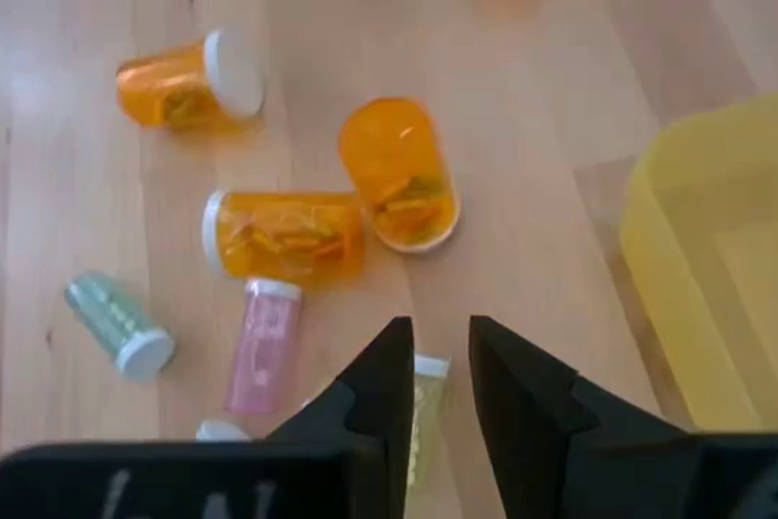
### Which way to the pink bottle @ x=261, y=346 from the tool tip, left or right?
Left, as far as I can tell.

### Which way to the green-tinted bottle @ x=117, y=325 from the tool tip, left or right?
Left, as far as I can tell.

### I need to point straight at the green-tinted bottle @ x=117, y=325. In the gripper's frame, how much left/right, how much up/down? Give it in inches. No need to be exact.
It's 6 inches left and 2 inches down in the gripper's frame.

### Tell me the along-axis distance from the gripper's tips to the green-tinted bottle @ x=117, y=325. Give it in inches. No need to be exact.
4 inches along the approach axis.

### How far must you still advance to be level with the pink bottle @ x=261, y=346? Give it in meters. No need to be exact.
Close to 0.10 meters.

